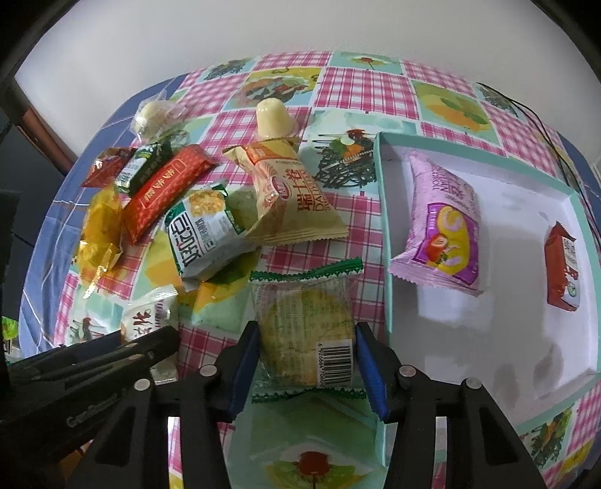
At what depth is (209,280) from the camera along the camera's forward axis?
0.163 metres

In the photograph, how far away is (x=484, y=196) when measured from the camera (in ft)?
0.534

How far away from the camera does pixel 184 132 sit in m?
0.256

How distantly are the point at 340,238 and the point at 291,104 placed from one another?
0.612ft

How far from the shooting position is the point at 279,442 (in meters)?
0.107

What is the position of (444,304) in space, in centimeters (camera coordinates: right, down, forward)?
(9.8, 3.9, 13.2)

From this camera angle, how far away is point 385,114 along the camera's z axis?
21.9 centimetres

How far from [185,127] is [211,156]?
98 millimetres

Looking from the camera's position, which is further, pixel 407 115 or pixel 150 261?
pixel 407 115

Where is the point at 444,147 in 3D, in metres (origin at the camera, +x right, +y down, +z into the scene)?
(0.124, -0.088, 0.162)

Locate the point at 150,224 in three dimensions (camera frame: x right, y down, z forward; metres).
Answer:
(-0.145, -0.022, 0.191)

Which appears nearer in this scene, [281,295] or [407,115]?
[281,295]

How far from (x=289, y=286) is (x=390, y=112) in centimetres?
22.7

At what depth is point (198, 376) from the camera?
6.7 centimetres

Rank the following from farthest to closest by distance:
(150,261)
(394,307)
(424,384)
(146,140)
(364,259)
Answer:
(146,140) → (150,261) → (364,259) → (394,307) → (424,384)

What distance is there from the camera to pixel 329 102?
0.774 ft

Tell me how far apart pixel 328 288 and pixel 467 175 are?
18.1 centimetres

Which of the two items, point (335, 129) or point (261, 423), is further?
point (335, 129)

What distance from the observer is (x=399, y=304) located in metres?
0.137

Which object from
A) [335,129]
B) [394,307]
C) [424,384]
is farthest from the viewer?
[335,129]

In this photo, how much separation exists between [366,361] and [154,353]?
11.3 centimetres

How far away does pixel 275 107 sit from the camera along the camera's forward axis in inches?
7.57

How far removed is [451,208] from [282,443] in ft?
0.590
